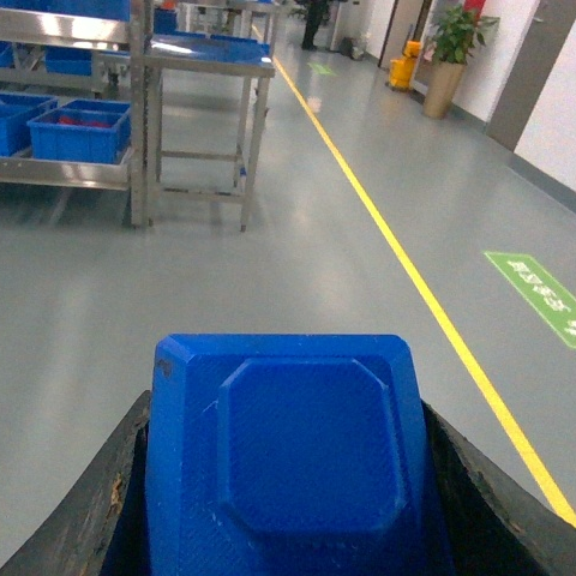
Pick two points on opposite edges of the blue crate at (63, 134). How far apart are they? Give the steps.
Physical size ≈ 34.4 cm
Edge pixels: (32, 133), (119, 138)
Size in the image = √((119 − 32)² + (138 − 133)²) = 87 px
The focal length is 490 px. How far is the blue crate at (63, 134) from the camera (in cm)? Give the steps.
Depth = focal length × physical size / size in the image = 490 × 34.4 / 87 = 193.7 cm
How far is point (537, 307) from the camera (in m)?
2.155
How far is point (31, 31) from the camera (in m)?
1.706
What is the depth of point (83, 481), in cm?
6.5
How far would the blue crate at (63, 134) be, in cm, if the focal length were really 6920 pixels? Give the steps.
Depth = focal length × physical size / size in the image = 6920 × 34.4 / 87 = 2736.2 cm
